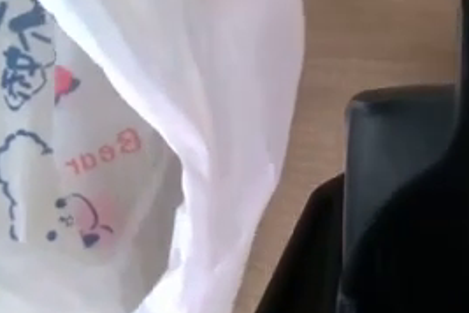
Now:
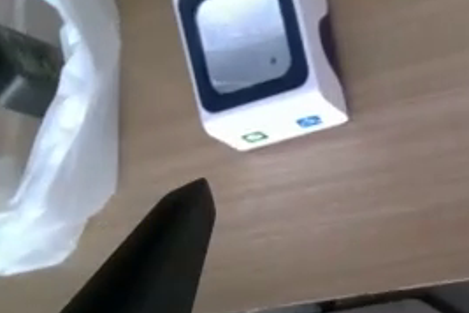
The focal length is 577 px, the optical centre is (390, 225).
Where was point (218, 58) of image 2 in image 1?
hidden
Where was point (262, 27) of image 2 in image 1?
out of view
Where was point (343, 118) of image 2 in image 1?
out of view
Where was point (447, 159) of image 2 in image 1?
out of view
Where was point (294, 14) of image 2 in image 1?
out of view
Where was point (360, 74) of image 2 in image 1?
out of view
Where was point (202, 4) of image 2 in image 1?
hidden
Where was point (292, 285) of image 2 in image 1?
out of view
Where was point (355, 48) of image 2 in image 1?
out of view
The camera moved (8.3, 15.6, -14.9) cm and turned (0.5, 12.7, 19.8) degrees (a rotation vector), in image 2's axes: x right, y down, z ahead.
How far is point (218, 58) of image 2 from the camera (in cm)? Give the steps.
Same point in image 1: hidden, so can't triangulate
Depth ≈ 39.4 cm
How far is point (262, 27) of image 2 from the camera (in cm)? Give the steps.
Same point in image 1: out of view, so can't triangulate
Depth ≈ 38.8 cm
